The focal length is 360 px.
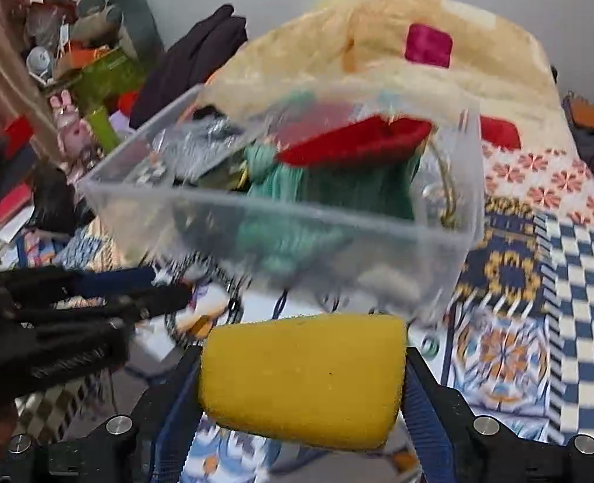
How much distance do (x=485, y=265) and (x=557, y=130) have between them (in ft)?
1.391

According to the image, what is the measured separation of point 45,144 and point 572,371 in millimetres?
2053

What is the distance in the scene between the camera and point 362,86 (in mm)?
488

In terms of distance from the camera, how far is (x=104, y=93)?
1384 millimetres

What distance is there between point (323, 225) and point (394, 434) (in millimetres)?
109

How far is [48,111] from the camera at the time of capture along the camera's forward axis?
1446 millimetres

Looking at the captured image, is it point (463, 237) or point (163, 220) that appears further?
point (163, 220)

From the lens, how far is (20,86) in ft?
4.288

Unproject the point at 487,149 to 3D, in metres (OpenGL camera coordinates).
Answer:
(0.238, 0.119, -0.400)

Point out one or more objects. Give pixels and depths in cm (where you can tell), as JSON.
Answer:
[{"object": "clear plastic bin", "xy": [310, 224]}, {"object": "yellow sponge", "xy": [304, 381], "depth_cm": 9.2}]

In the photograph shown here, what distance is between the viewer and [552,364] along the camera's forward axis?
6.41 inches

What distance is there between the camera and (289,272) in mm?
215

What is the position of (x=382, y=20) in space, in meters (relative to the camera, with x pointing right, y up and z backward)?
(0.161, 0.424, -0.584)

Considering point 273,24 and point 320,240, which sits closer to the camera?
point 320,240

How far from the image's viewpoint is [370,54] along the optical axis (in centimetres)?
59.4

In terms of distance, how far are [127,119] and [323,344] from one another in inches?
48.49

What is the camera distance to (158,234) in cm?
23.9

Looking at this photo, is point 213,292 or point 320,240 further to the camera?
point 213,292
